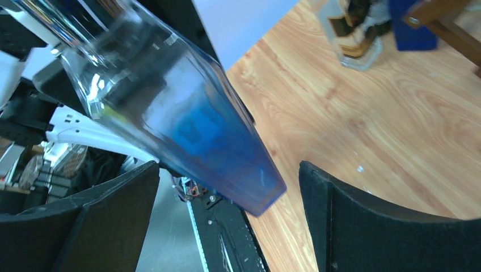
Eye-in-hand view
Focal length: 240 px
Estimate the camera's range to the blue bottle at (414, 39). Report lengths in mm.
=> 405 millimetres
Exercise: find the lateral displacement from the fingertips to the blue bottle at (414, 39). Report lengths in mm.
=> Right by 302 millimetres
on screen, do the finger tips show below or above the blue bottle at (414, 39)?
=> Below
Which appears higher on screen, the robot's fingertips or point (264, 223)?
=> The robot's fingertips
